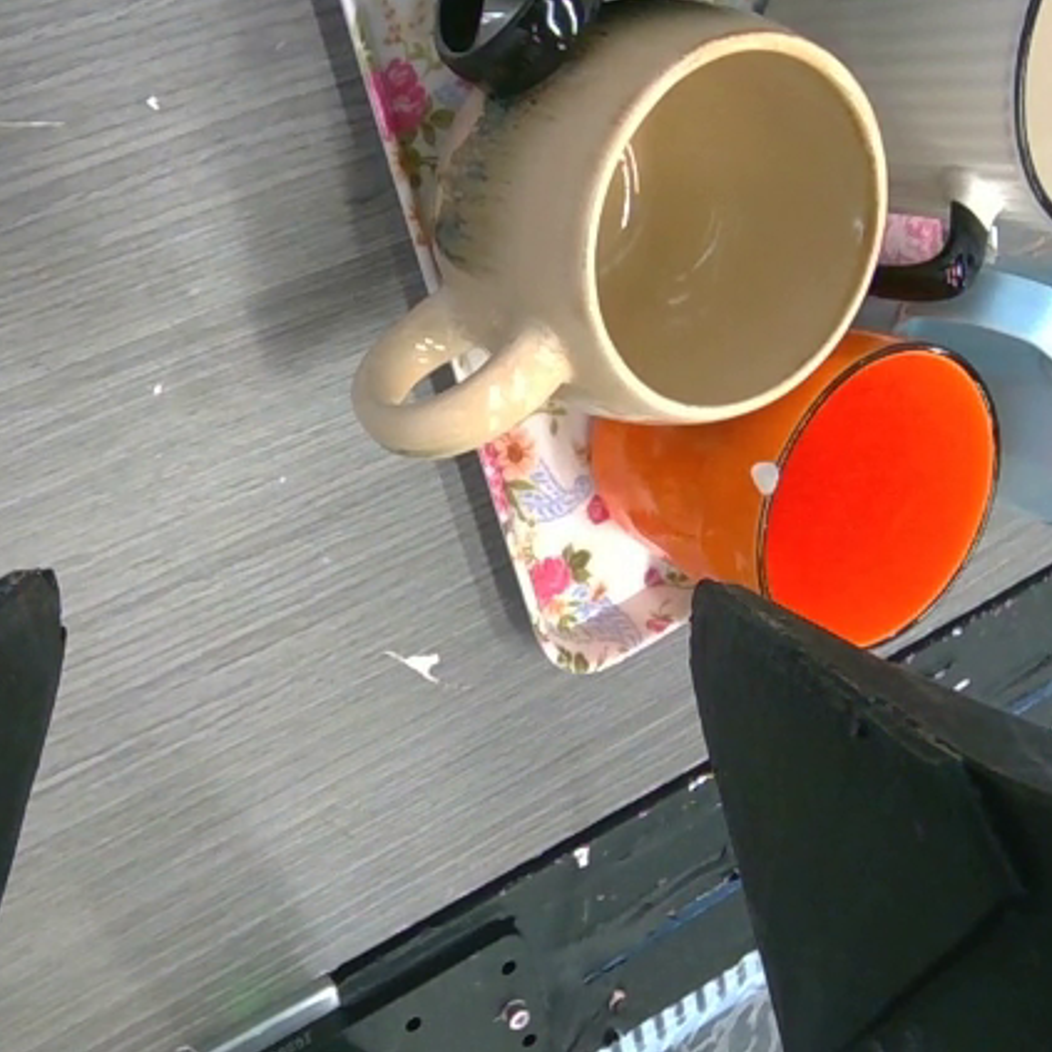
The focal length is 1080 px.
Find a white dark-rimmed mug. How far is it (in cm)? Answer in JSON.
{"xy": [1030, 11], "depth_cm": 24.3}
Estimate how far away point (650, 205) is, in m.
0.299
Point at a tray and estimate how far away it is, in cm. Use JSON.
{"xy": [605, 595], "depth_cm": 37.0}
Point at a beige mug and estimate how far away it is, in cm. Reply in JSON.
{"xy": [657, 192], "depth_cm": 29.6}
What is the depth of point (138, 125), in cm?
26.8
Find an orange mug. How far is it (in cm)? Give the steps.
Location: (812, 498)
Opposite edges: (667, 556), (996, 441)
Apparent size = sqrt((996 - 667)^2 + (556 - 441)^2) = 349 px
True size: about 9.4 cm
Depth = focal length * true size / apparent size = 1080 * 9.4 / 349 = 29.1 cm
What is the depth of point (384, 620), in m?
0.341
